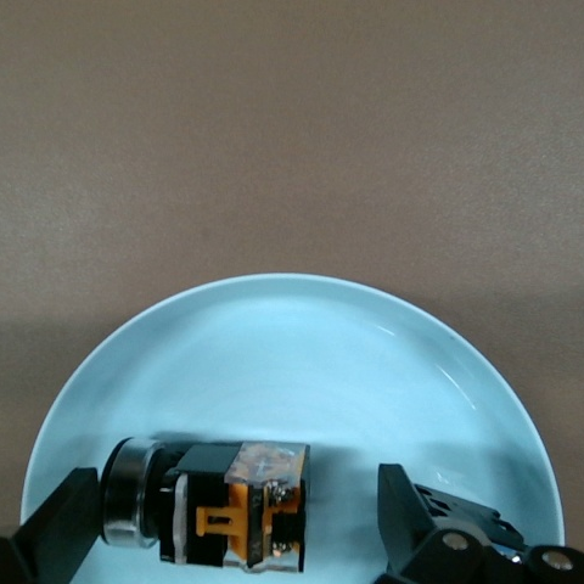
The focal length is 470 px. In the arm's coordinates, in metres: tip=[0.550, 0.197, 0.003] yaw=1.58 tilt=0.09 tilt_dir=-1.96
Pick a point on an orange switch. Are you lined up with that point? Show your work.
Orange switch: at (231, 507)
Where the gripper would land: (241, 475)
Offset right in the image ≈ 0.000 m
Offset up in the image ≈ 0.000 m
Image right, in the arm's axes = (cos(yaw), sin(yaw)) = (cos(1.58), sin(1.58)) = (-0.009, 1.000)
Image up, in the arm's axes = (-sin(yaw), cos(yaw)) = (-1.000, -0.009)
Move = offset right * image right + offset up * image up = 0.000 * (-0.009, 1.000) + 0.000 * (-1.000, -0.009) = (0.000, 0.000) m
Goal = tip + move = (0.550, 0.197) + (0.000, 0.000) = (0.550, 0.197) m
Length of the move = sqrt(0.000^2 + 0.000^2) = 0.000 m
Lined up (within 0.02 m)? 0.000 < 0.02, so yes
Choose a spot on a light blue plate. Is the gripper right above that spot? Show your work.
Light blue plate: at (292, 353)
Where the gripper would land: (241, 475)
Offset right in the image ≈ 0.018 m
Offset up in the image ≈ 0.040 m
Image right, in the arm's axes = (cos(yaw), sin(yaw)) = (cos(1.58), sin(1.58)) = (-0.009, 1.000)
Image up, in the arm's axes = (-sin(yaw), cos(yaw)) = (-1.000, -0.009)
Move = offset right * image right + offset up * image up = 0.018 * (-0.009, 1.000) + 0.040 * (-1.000, -0.009) = (-0.040, 0.018) m
Goal = tip + move = (0.550, 0.197) + (-0.040, 0.018) = (0.510, 0.215) m
Length of the move = sqrt((-0.040)^2 + 0.018^2) = 0.044 m
Lined up (within 0.02 m)? 0.044 >= 0.02, so no
